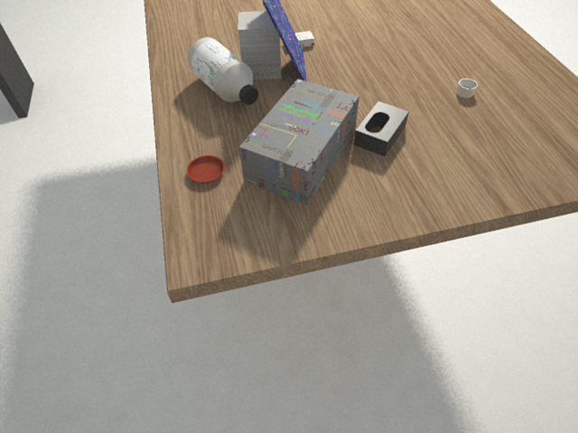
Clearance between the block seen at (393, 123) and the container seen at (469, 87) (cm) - 13.0 centimetres
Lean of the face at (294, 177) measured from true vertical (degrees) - 0 degrees
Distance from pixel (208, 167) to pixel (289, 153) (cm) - 14.7 centimetres
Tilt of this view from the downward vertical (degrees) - 38 degrees
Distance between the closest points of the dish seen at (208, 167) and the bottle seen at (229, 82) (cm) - 11.2 centimetres
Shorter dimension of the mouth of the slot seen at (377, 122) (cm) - 2.7 centimetres
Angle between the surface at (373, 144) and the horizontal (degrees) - 90 degrees
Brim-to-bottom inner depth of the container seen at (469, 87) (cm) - 1.5 centimetres
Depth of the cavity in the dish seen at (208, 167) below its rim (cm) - 0.6 centimetres
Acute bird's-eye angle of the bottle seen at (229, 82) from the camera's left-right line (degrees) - 53 degrees
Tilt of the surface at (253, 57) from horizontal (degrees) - 90 degrees
